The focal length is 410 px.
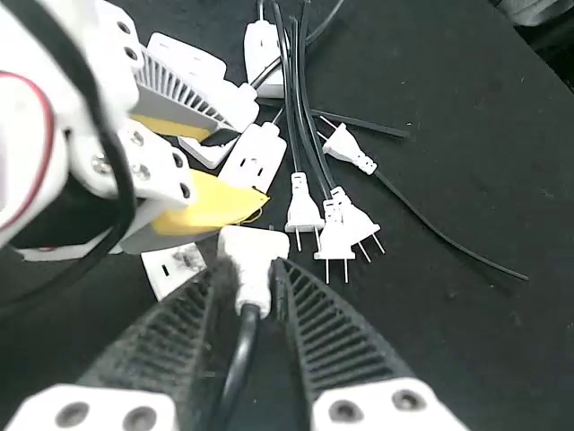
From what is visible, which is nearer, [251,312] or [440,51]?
[251,312]

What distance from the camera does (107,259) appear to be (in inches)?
8.94

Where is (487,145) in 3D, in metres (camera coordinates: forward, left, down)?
(0.323, -0.162, -0.051)

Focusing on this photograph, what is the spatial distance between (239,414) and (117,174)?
17.3cm

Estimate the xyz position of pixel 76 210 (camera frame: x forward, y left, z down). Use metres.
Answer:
(0.100, 0.050, 0.000)

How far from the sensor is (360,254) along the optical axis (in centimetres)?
26.7

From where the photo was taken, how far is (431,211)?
0.291m

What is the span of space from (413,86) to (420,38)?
0.165 ft

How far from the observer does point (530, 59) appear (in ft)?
1.206

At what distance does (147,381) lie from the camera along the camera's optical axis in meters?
0.081

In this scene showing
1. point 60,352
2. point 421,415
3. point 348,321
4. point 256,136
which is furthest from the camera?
point 256,136

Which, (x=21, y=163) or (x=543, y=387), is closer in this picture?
(x=21, y=163)

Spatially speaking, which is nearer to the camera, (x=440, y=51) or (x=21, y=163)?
(x=21, y=163)

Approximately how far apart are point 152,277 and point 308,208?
0.331 feet

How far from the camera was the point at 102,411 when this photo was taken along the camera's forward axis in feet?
0.233

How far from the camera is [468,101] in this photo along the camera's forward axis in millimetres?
333

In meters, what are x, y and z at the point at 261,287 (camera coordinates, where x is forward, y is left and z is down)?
(0.124, 0.006, 0.024)

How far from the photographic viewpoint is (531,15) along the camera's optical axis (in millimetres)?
487

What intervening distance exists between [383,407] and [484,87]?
0.337 m

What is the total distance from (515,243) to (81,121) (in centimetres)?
30.5

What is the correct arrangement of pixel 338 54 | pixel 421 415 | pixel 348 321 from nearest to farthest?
1. pixel 421 415
2. pixel 348 321
3. pixel 338 54

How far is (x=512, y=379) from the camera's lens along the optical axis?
0.266 meters
